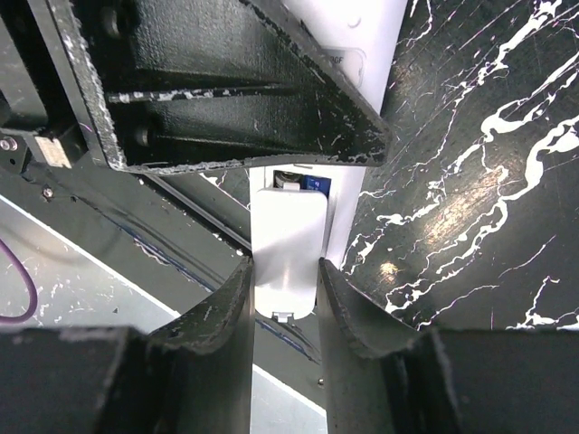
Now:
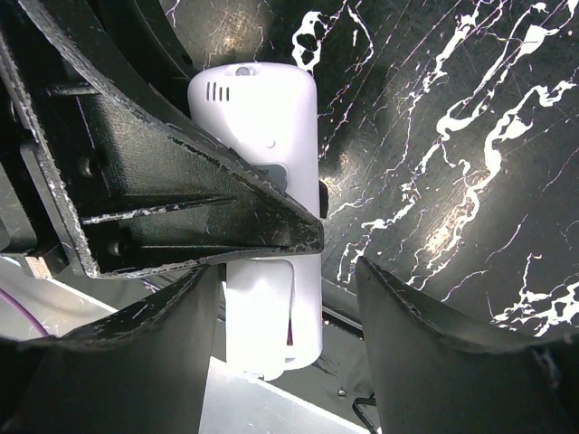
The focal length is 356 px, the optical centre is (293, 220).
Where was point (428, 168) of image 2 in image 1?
[462, 169]
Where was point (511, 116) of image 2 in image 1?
[566, 127]
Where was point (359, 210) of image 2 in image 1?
[378, 201]
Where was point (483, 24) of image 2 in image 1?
[563, 16]
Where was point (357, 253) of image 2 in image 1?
[366, 246]
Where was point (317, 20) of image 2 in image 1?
out of view
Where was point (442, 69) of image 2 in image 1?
[504, 61]
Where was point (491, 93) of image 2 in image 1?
[551, 98]
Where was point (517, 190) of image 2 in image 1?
[551, 208]
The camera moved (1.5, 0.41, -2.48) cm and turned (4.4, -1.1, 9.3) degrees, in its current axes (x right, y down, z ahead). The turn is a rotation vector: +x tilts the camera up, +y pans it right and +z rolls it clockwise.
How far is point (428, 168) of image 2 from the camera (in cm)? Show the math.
In image 1: (462, 169)
Lens distortion: small
With the camera's turn undone = (462, 169) rotated by (-4.4, 1.1, -9.3) degrees = (460, 169)
Disparity in x = 460 - 428 = 32 px
Pixels from centre = 460 - 293 = 167 px
Depth = (focal length * move right - pixels from centre * move ahead) / disparity = (356 * 1.5 - 167 * (-2.48)) / 32 = (534 - (-414.16)) / 32 = 948.16 / 32 = 29.6 cm
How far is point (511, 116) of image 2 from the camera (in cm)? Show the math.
In image 1: (566, 127)
Lens distortion: small
With the camera's turn undone = (566, 127) rotated by (-4.4, 1.1, -9.3) degrees = (555, 112)
Disparity in x = 555 - 511 = 44 px
Pixels from centre = 555 - 293 = 262 px
Depth = (focal length * move right - pixels from centre * move ahead) / disparity = (356 * 1.5 - 262 * (-2.48)) / 44 = (534 - (-649.76)) / 44 = 1183.76 / 44 = 26.9 cm
